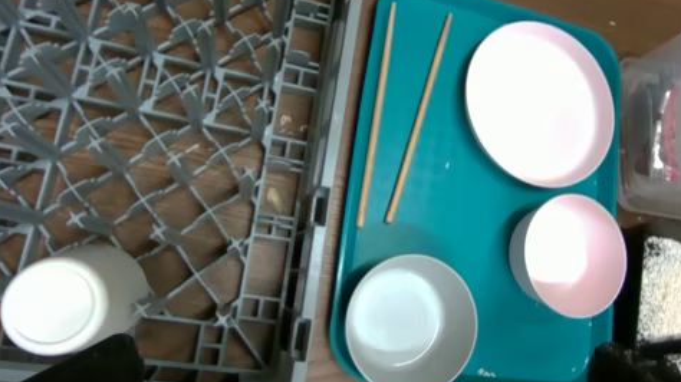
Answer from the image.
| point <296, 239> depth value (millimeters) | 418 |
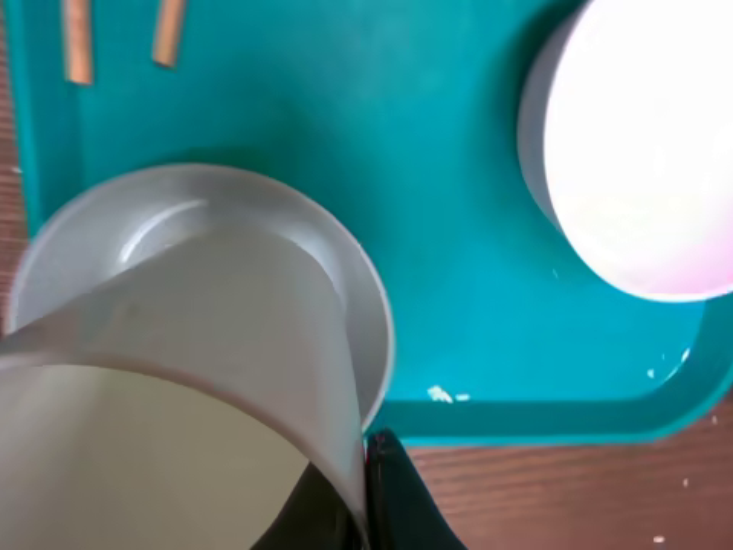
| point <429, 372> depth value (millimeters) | 226 |
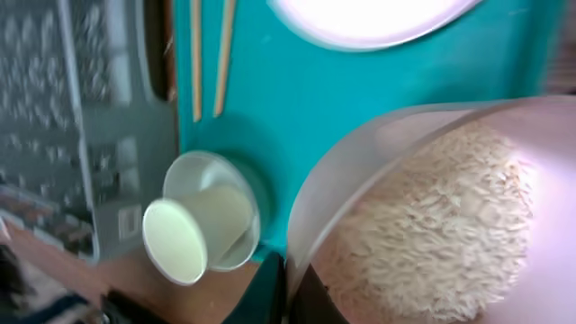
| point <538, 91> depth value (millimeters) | 179 |
